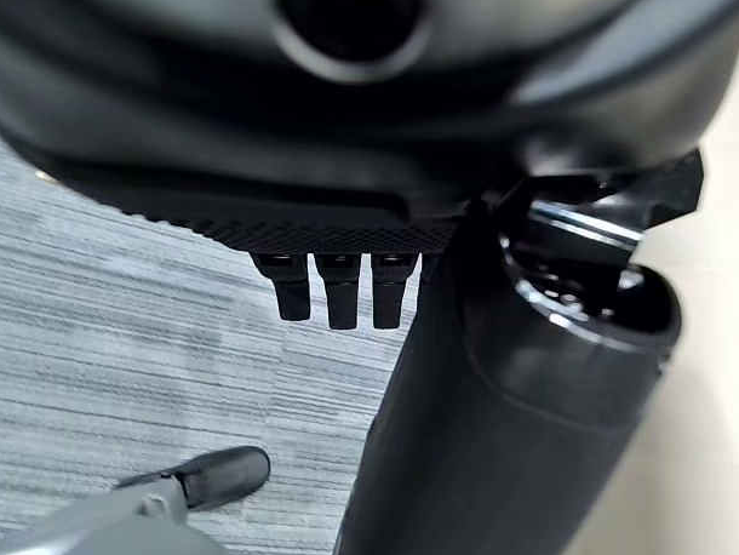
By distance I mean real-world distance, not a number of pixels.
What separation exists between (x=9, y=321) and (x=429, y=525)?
2.292 ft

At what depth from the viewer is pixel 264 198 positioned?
2.45 inches

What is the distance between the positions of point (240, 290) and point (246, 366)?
12.6cm

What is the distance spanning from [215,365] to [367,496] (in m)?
0.561

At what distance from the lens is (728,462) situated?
0.299 meters

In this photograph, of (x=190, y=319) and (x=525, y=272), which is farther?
(x=190, y=319)

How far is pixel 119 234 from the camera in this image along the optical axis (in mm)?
597

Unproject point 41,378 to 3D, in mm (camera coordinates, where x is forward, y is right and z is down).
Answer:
(529, -462, 143)

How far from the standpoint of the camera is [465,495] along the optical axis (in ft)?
0.225

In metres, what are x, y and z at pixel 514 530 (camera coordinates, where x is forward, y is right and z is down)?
(0.068, 0.028, 0.049)

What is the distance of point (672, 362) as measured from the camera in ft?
1.150

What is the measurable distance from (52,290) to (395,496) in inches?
26.47

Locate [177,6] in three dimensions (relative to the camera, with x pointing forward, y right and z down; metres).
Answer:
(0.039, -0.020, -0.028)

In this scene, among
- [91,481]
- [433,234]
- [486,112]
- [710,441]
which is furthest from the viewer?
[91,481]

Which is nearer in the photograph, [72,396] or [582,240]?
[582,240]

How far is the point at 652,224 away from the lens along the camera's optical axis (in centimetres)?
6.4

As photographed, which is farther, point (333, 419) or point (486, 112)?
point (333, 419)

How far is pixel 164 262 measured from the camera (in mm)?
603

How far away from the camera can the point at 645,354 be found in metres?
0.055

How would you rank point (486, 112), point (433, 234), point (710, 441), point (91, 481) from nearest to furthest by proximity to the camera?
1. point (486, 112)
2. point (433, 234)
3. point (710, 441)
4. point (91, 481)

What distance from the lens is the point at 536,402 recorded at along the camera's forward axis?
59 mm

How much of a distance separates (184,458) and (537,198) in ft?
2.099

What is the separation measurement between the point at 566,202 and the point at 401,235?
0.106 ft
